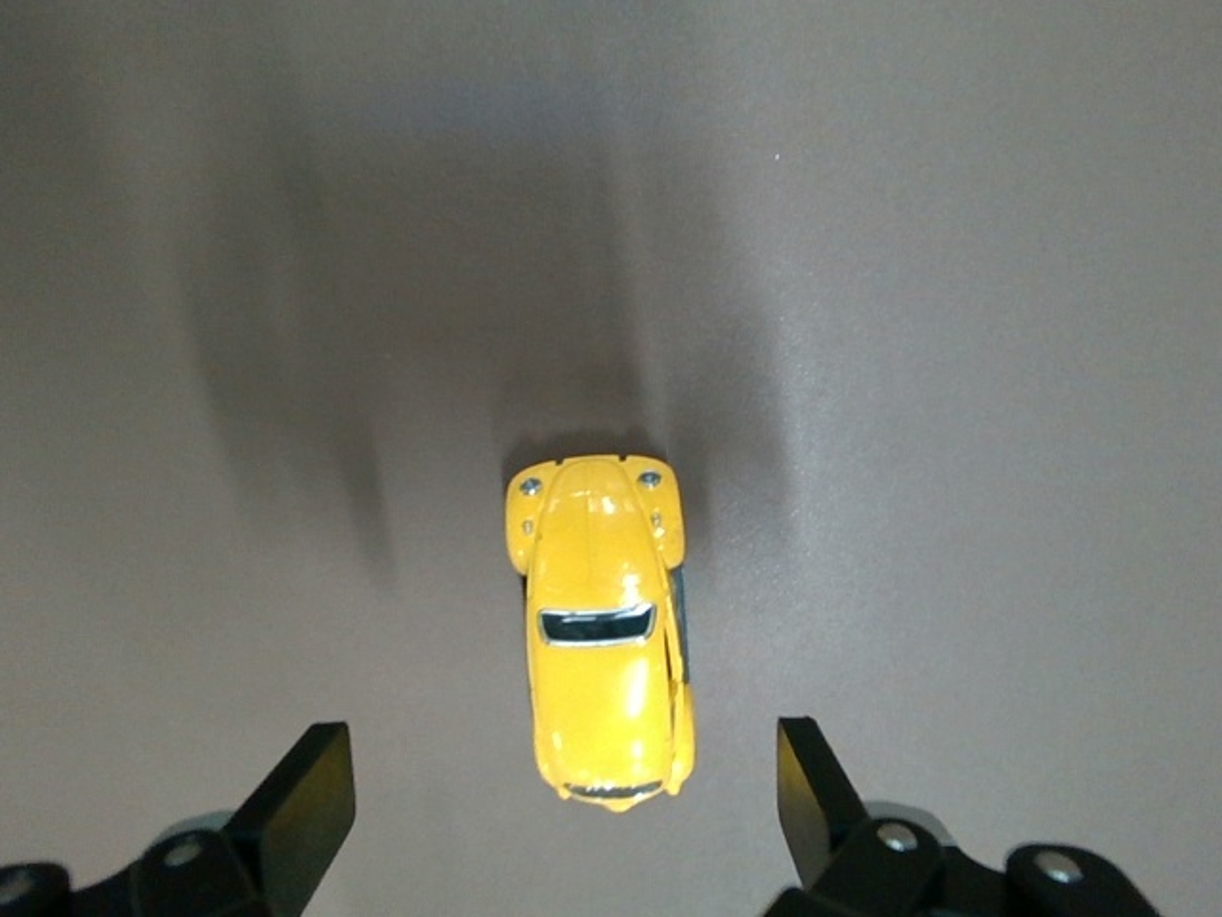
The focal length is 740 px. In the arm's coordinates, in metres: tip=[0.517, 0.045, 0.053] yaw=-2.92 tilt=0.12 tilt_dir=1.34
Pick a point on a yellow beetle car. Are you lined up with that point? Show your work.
Yellow beetle car: pixel (600, 627)
Spot straight below the gripper: (572, 701)
Offset right in the image ≈ 0.007 m
Offset up in the image ≈ 0.019 m
Image right, in the arm's axes = (cos(yaw), sin(yaw)) = (cos(-2.92), sin(-2.92)) = (-0.976, -0.220)
Image up, in the arm's axes = (-sin(yaw), cos(yaw)) = (0.220, -0.976)
Move = offset right × image right + offset up × image up = 0.007 × (-0.976, -0.220) + 0.019 × (0.220, -0.976) = (-0.003, -0.020) m
Goal = tip + move = (0.517, 0.045) + (-0.003, -0.020) = (0.514, 0.025) m
Distance to move = √((-0.003)² + (-0.020)²) = 0.02022 m
Lined up (within 0.02 m)? 0.02022 ≥ 0.02, so no
